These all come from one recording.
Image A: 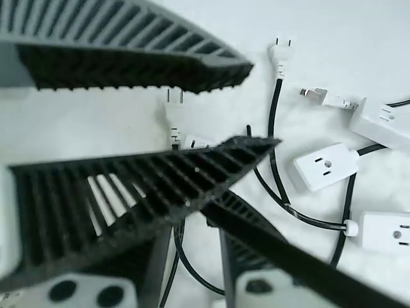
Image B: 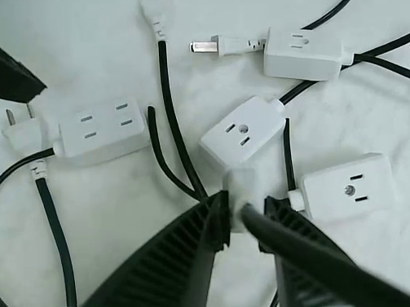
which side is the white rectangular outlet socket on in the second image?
Left.
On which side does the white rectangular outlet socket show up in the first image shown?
Right.
